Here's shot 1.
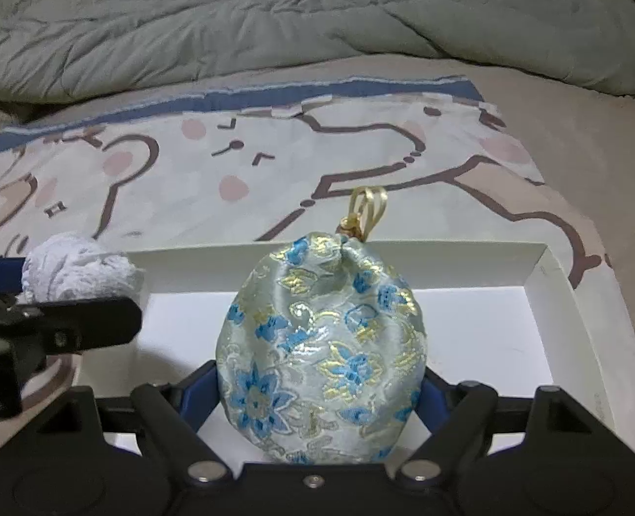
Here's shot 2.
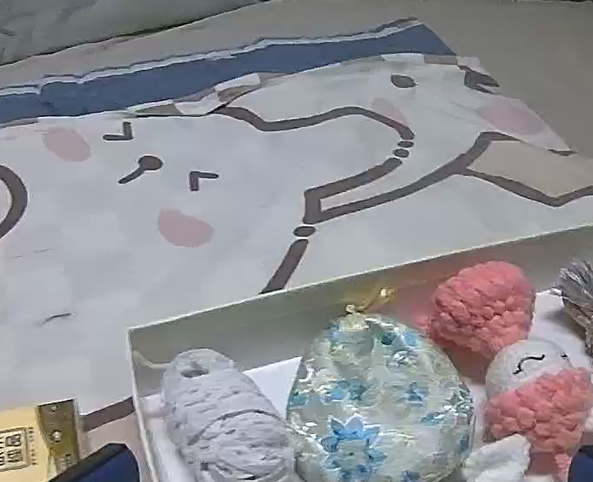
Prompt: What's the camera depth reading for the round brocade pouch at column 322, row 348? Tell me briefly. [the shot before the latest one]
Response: 11.7 cm, roughly.

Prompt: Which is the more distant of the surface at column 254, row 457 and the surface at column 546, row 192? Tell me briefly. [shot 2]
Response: Farther: the surface at column 546, row 192

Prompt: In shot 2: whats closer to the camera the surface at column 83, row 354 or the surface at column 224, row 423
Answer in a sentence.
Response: The nearer one is the surface at column 224, row 423.

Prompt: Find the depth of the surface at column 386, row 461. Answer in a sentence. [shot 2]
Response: It's 27.6 cm away.

